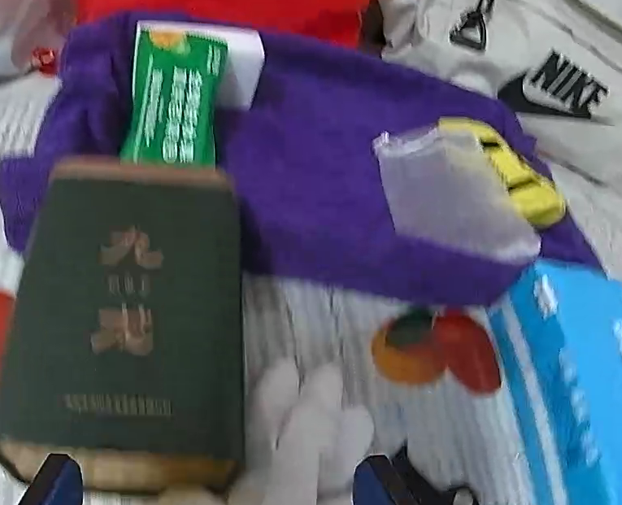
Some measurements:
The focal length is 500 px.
Depth to the dark green box seen at column 129, row 321, please. Use inches. 5.7 inches
Depth to the purple towel seen at column 331, row 151, please. Use inches. 13.1 inches
Depth to the spot at pixel column 342, row 497, please. Use inches. 7.1 inches
Depth to the white glove seen at column 290, row 502, please. Use inches. 6.0 inches
Depth to the NIKE pouch seen at column 526, row 45, please. Use inches. 15.4 inches
Depth to the spot at pixel column 610, row 482, please. Use inches. 6.9 inches
Camera distance of the spot at pixel column 136, row 163? Use inches. 7.5 inches
Out of the spot at pixel column 521, row 376 and the spot at pixel column 394, row 115, which is closer in? The spot at pixel column 521, row 376
